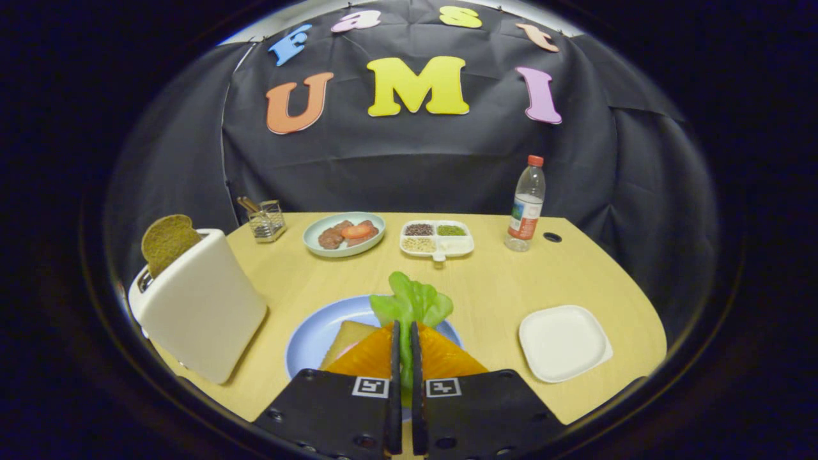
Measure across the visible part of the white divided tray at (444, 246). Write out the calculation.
Physical size ≈ 16.5 cm
Opposite edges: (400, 240), (473, 240)
Size in pixels = 473 − 400 = 73 px
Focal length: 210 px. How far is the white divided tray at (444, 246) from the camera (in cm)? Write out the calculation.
Depth = focal length × physical size / size in pixels = 210 × 16.5 / 73 = 47.5 cm
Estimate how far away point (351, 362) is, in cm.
8.0
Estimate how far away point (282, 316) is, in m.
0.242
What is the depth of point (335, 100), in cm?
56.8
